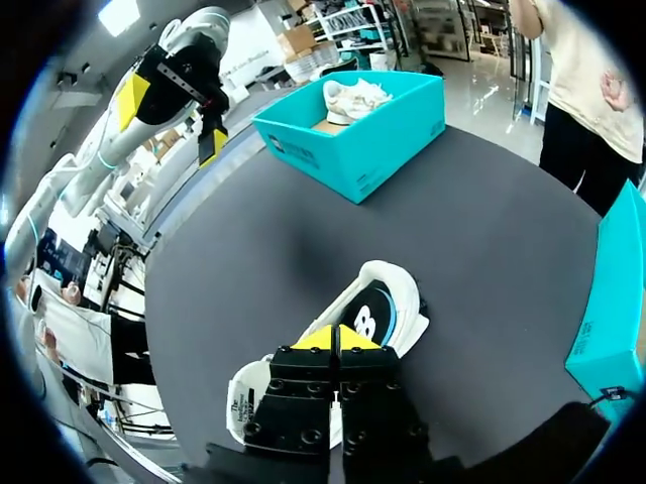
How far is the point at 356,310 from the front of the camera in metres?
0.17

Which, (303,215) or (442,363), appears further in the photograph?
(303,215)

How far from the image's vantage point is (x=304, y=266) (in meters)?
0.34

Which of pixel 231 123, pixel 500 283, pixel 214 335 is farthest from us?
pixel 231 123

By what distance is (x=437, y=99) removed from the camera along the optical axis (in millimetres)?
311

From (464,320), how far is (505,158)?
343mm

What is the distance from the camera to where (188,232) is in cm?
54.8

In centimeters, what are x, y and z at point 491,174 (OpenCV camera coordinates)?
(28.5, -13.6, 29.9)

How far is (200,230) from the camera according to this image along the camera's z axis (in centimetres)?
51.8

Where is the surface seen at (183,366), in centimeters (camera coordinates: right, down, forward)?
(-32.9, 25.3, 31.1)

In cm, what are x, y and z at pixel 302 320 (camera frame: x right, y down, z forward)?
(-5.0, 10.3, 29.0)

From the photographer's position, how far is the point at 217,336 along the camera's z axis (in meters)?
0.32

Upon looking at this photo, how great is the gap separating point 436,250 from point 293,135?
30.3 cm

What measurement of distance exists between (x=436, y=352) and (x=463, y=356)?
3.6 cm

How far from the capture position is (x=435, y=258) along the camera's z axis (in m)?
0.27

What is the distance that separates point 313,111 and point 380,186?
374 mm

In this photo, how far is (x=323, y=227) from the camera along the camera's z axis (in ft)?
1.19

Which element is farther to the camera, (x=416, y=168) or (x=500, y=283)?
(x=416, y=168)

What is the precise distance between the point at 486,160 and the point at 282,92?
136.7cm

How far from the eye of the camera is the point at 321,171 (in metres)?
0.37

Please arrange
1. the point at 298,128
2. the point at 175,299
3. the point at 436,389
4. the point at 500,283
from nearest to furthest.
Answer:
the point at 436,389
the point at 500,283
the point at 298,128
the point at 175,299

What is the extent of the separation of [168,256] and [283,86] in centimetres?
307.1

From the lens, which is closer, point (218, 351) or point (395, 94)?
point (218, 351)
